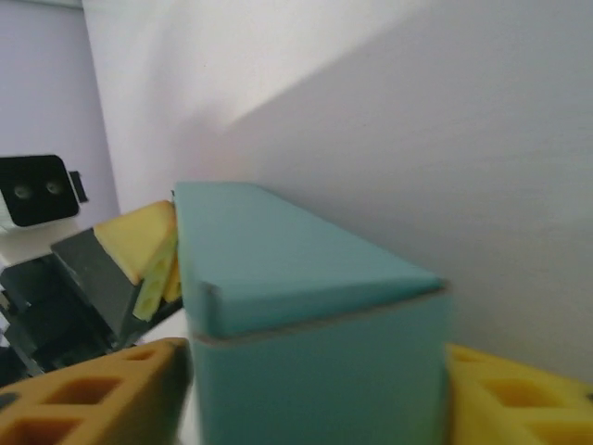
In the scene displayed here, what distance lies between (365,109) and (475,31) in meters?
0.040

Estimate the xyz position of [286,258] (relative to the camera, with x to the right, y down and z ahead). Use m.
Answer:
(-0.003, 0.008, 0.079)

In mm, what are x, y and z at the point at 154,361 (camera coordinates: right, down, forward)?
(-31, 30, 78)

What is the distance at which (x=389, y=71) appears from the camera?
0.358 ft

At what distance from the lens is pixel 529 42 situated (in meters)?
0.077

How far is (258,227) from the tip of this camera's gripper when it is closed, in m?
0.038

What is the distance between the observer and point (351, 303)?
0.068 metres

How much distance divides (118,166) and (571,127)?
23.83 inches

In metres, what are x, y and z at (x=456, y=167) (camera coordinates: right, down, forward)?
(0.042, -0.015, 0.097)

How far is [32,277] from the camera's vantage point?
7.70 inches

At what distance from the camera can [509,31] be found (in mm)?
80

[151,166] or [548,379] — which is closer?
[548,379]

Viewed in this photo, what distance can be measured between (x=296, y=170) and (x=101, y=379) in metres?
0.110

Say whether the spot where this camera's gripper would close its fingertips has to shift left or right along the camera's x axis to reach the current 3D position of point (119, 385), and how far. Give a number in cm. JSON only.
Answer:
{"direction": "left", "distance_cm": 3.5}

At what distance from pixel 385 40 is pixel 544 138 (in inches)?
2.16

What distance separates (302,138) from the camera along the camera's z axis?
152 millimetres

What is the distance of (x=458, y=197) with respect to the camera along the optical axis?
98 millimetres

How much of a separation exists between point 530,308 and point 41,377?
109mm

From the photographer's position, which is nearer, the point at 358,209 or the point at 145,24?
the point at 358,209

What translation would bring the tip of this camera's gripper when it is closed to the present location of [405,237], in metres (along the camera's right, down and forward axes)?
(0.033, -0.031, 0.021)

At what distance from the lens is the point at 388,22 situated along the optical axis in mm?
106

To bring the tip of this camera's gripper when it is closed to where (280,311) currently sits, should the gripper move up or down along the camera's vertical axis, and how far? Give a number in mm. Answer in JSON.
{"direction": "up", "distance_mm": 20}

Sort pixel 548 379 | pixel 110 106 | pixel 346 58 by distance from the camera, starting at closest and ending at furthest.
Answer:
pixel 548 379
pixel 346 58
pixel 110 106

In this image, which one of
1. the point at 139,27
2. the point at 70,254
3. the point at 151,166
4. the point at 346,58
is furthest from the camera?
the point at 151,166

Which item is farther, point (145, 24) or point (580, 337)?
point (145, 24)

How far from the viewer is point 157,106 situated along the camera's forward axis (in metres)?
0.324

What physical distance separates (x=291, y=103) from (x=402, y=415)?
12.4cm
